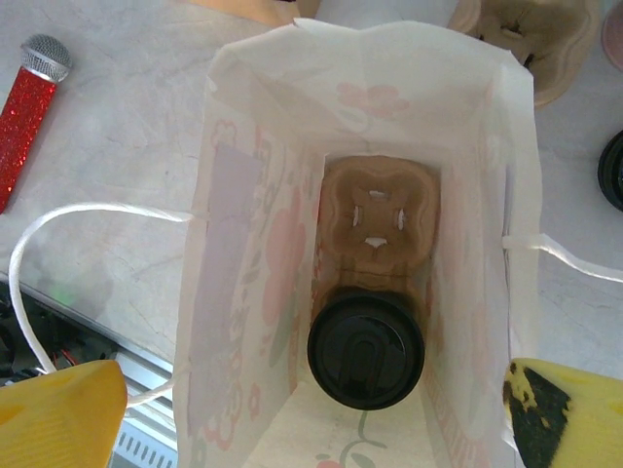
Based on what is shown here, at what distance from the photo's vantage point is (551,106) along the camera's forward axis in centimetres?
37.2

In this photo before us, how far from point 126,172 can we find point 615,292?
53.6 cm

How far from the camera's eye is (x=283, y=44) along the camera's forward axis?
15.7cm

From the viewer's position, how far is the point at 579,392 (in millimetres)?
71

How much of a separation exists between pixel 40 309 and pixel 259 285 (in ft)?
1.227

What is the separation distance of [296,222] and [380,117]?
0.106 m

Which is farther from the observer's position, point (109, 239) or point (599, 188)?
point (109, 239)

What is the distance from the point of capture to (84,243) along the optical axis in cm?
46.9

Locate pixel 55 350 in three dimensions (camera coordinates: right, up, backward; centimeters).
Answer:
(-30.1, -13.8, -45.4)

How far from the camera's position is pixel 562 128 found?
37.0 centimetres

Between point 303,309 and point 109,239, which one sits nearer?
point 303,309

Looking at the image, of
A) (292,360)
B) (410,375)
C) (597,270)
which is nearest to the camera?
(410,375)

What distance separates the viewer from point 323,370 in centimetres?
28.6

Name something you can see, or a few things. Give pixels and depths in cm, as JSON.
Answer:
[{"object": "white flower-printed paper bag", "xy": [253, 244], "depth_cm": 21.9}, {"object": "takeout coffee", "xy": [366, 349], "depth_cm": 28.0}, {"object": "brown cup carrier", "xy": [378, 210], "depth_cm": 38.4}]

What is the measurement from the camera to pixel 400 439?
10.32 inches

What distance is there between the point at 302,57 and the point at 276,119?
0.057 metres

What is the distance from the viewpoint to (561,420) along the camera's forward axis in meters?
0.073

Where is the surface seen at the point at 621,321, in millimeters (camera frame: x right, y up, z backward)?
(296, -81, -357)
